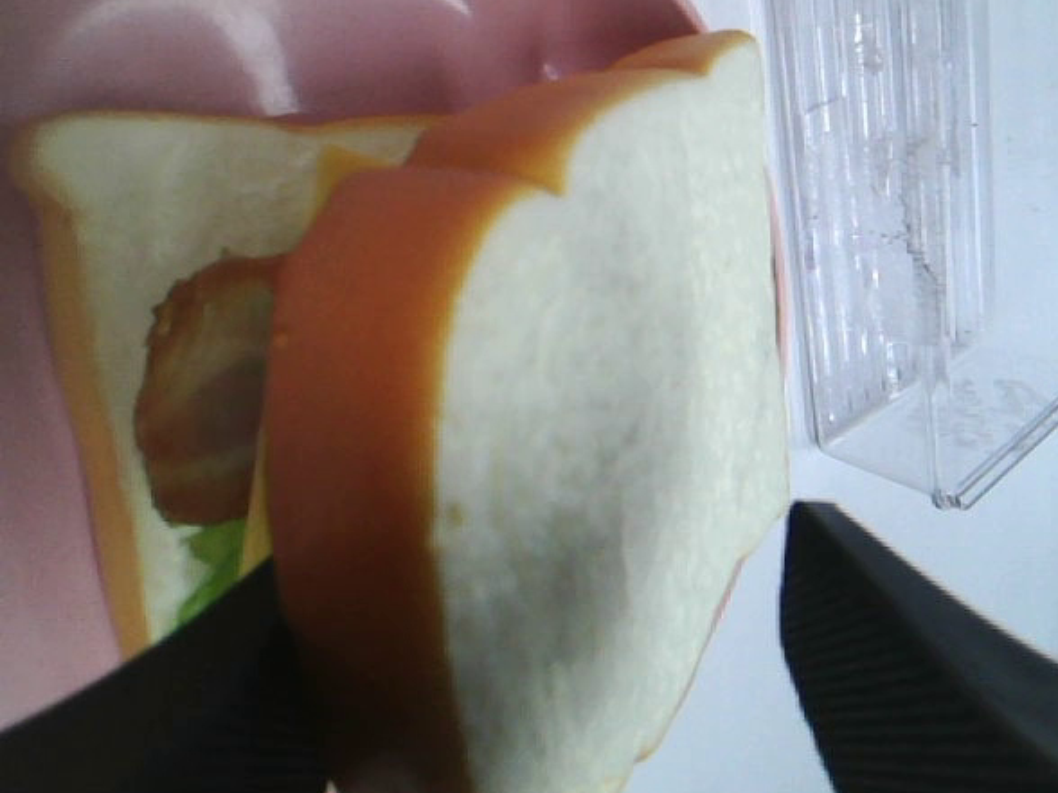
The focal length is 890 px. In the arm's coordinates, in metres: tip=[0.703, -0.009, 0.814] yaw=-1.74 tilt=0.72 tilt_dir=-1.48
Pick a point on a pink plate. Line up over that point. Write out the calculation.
Pink plate: at (213, 27)
Spot straight below the gripper: (571, 567)
Gap right in the image ≈ -0.017 m
Gap up in the image ≈ 0.074 m
Image right, in the arm's axes = (cos(yaw), sin(yaw)) = (cos(-1.74), sin(-1.74)) = (-0.168, -0.986)
Image up, in the arm's axes = (-sin(yaw), cos(yaw)) = (0.986, -0.168)
Move = gap right × image right + gap up × image up = -0.017 × (-0.168, -0.986) + 0.074 × (0.986, -0.168) = (0.076, 0.004) m
Goal = tip + move = (0.703, -0.009) + (0.076, 0.004) = (0.779, -0.005) m
Length of the move = √(0.076² + 0.004²) = 0.076 m
Lined up before the move (within 0.02 m)? 0.076 ≥ 0.02, so no
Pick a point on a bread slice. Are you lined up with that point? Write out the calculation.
Bread slice: at (526, 427)
Spot straight below the gripper: (571, 567)
Gap right in the image ≈ -0.024 m
Gap up in the image ≈ 0.029 m
Image right, in the arm's axes = (cos(yaw), sin(yaw)) = (cos(-1.74), sin(-1.74)) = (-0.168, -0.986)
Image up, in the arm's axes = (-sin(yaw), cos(yaw)) = (0.986, -0.168)
Move = gap right × image right + gap up × image up = -0.024 × (-0.168, -0.986) + 0.029 × (0.986, -0.168) = (0.033, 0.019) m
Goal = tip + move = (0.703, -0.009) + (0.033, 0.019) = (0.736, 0.010) m
Length of the move = √(0.033² + 0.019²) = 0.038 m
Lined up (within 0.02 m)? 0.038 ≥ 0.02, so no
